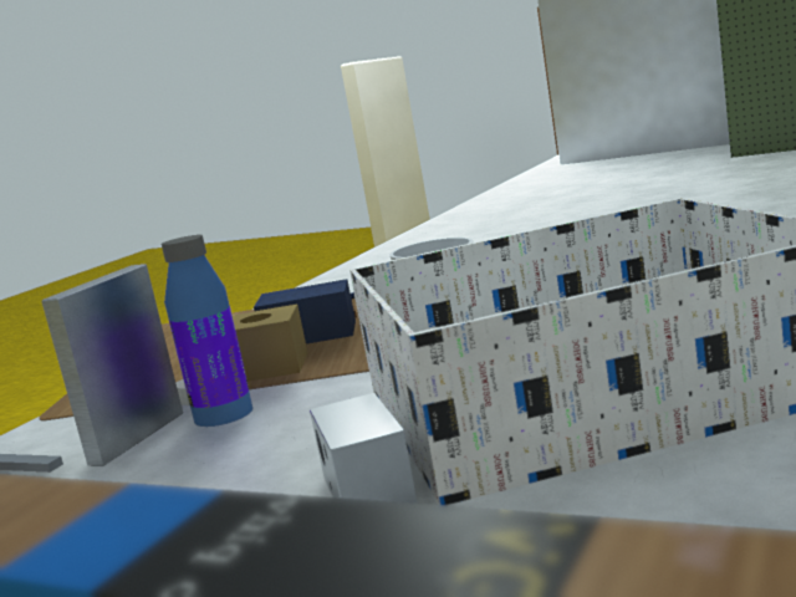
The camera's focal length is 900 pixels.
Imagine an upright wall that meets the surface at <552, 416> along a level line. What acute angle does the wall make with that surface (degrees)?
0°.

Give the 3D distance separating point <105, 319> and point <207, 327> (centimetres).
7.0 cm.

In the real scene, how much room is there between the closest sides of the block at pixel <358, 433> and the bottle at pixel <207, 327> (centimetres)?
14.9 cm.

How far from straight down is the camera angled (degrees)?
77°.

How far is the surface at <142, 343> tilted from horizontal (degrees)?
90°.

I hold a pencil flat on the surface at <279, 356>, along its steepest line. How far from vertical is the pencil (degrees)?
0°.

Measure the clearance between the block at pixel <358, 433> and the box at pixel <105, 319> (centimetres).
18.0 cm.

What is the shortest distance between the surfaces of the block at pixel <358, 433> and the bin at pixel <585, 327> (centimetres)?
1.1 cm.

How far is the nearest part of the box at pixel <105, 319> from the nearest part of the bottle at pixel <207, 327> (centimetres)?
1.8 cm.

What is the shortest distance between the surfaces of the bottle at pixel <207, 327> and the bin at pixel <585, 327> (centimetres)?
9.3 cm.

